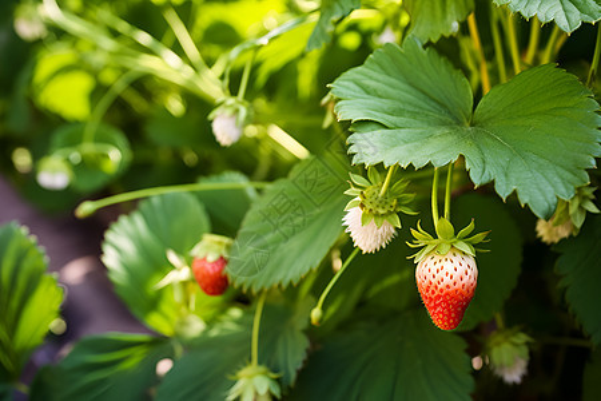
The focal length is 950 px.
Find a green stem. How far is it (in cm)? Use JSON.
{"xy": [152, 191], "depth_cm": 47.4}
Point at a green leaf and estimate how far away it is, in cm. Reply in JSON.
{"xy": [150, 257], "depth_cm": 51.6}
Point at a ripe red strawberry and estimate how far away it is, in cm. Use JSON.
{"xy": [446, 285], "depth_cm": 35.1}
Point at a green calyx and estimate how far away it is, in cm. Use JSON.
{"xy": [445, 239], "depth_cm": 35.6}
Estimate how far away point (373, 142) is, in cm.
35.0
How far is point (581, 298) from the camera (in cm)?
39.8
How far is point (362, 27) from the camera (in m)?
0.530
